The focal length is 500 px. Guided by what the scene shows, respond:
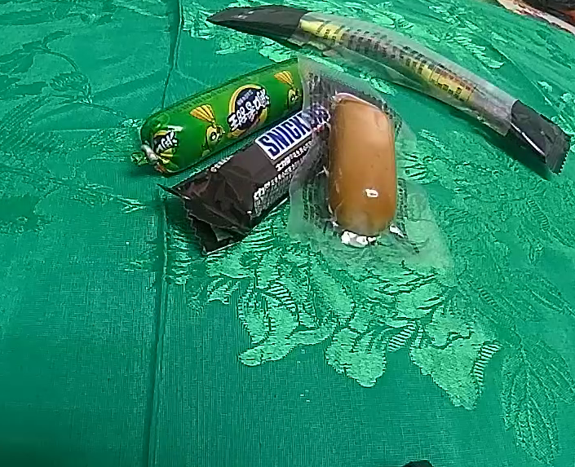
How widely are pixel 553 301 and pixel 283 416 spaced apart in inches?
4.71

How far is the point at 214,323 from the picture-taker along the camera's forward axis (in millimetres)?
139

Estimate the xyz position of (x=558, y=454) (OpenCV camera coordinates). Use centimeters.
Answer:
(8.7, 6.1, 12.8)

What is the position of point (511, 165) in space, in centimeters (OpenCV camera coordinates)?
(11.6, -3.8, 24.0)

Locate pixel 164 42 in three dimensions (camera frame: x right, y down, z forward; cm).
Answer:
(-6.5, -11.2, 27.2)

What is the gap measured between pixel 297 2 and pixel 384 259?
0.263m

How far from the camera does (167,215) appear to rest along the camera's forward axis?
0.548 feet

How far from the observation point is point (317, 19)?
0.943 feet

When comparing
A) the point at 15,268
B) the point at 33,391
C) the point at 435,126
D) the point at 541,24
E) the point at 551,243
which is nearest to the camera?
the point at 33,391

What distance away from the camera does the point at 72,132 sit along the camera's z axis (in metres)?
0.196

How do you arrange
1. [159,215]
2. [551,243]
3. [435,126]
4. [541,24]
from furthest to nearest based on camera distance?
[541,24] → [435,126] → [551,243] → [159,215]

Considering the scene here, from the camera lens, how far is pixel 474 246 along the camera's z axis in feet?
0.610

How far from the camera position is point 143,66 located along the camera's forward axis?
24.6cm

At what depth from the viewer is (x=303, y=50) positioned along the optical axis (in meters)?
0.286

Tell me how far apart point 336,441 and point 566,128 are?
274 mm

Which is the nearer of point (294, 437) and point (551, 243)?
point (294, 437)

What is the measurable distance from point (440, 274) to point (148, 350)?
102 millimetres

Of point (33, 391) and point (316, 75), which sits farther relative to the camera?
point (316, 75)

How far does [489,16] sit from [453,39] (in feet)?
0.484

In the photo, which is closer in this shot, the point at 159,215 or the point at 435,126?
the point at 159,215

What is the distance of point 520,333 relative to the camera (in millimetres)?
159

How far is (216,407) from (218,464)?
15mm

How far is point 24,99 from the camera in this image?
21.3 centimetres
